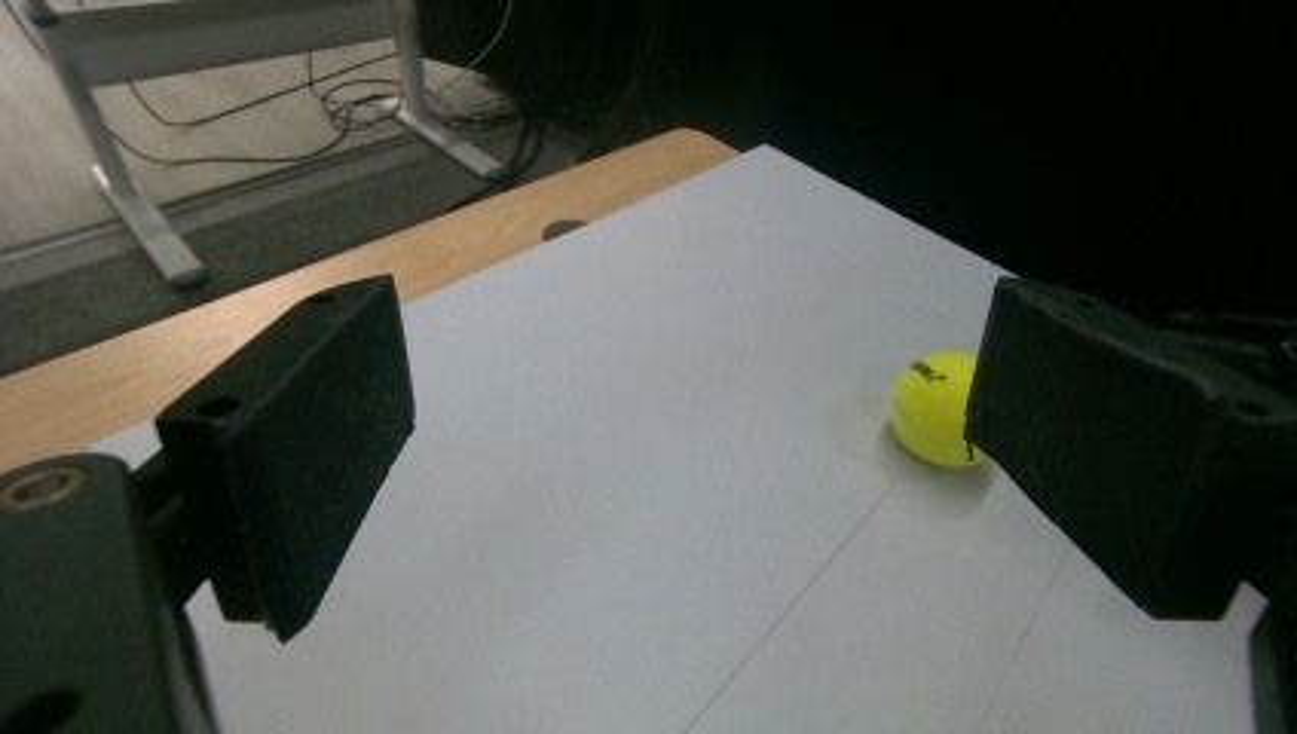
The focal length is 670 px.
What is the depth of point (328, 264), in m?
0.487
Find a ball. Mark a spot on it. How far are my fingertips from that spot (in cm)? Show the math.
Where the fingertips would meet: at (677, 338), depth ≈ 10.8 cm
Ball: at (937, 408), depth ≈ 36.4 cm
Ahead = object depth - fingertip depth = 36.4 - 10.8 = 25.6 cm
Right of the fingertips ≈ 15.5 cm
Down from the fingertips ≈ 2.7 cm
Distance = sqrt(ahead^2 + right^2 + down^2) = sqrt(25.6^2 + 15.5^2 + 2.7^2) = 30.0 cm
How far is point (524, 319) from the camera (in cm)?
44.3
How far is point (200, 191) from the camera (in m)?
1.602
